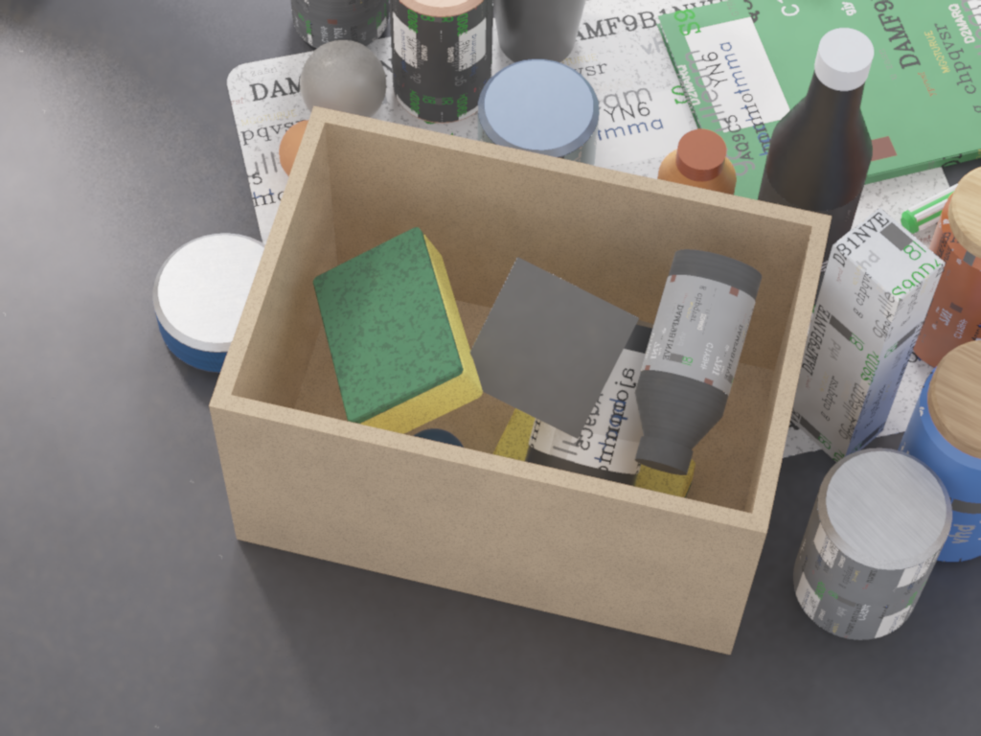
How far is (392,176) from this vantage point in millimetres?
1296

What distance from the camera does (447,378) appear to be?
1199 millimetres

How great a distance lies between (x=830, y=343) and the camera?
4.155 feet

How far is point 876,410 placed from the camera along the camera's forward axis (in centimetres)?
131.4

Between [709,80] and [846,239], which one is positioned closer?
[846,239]

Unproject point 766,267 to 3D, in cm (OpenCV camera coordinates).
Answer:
(16.0, -5.8, 128.2)

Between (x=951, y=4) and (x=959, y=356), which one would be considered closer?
(x=959, y=356)

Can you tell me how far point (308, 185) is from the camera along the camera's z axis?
125.9cm

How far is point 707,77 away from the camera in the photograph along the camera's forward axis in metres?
1.48

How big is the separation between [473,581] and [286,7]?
0.45 metres

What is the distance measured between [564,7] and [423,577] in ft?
1.27

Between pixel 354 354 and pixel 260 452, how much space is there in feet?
0.25

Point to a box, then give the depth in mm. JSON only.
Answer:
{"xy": [863, 333], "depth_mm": 1229}

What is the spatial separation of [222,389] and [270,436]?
0.119ft

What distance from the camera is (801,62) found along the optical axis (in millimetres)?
1487

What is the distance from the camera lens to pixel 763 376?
4.524 feet

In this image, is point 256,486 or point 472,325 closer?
point 256,486

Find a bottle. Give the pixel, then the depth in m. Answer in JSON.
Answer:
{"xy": [825, 140], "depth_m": 1.262}

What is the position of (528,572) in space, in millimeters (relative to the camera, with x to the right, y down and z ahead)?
(22, 116, 1261)
